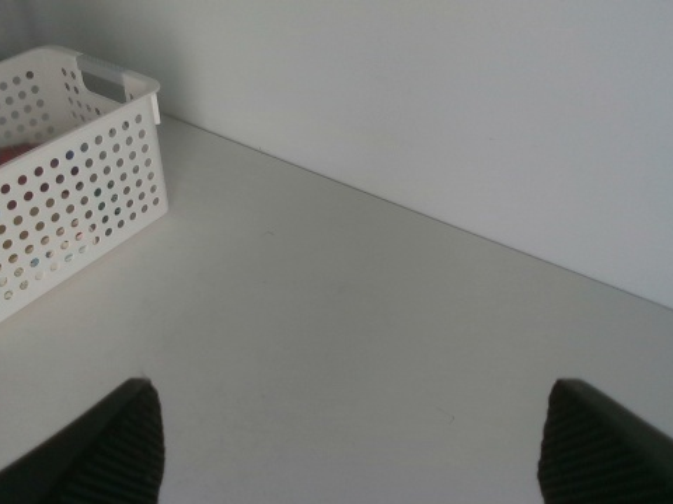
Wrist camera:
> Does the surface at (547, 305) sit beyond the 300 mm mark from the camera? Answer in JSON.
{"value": true}
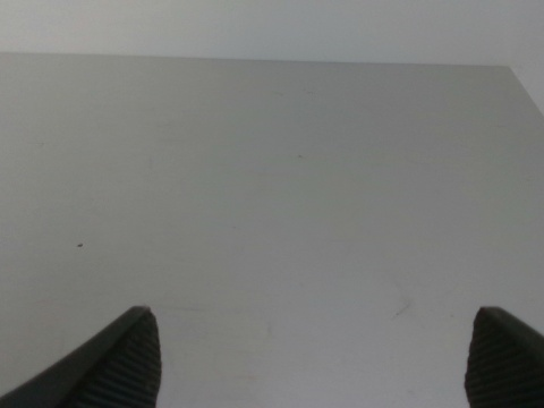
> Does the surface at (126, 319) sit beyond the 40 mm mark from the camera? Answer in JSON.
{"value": true}
